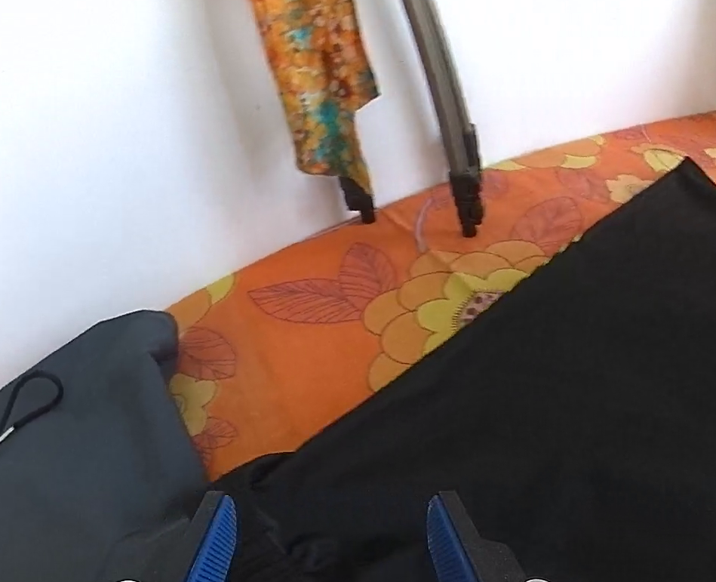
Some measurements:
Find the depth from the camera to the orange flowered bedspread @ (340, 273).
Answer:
approximately 35.1 centimetres
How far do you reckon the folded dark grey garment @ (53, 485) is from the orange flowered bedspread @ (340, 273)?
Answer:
approximately 24.8 centimetres
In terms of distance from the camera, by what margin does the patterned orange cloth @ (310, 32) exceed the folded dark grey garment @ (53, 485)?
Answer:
approximately 6.3 centimetres
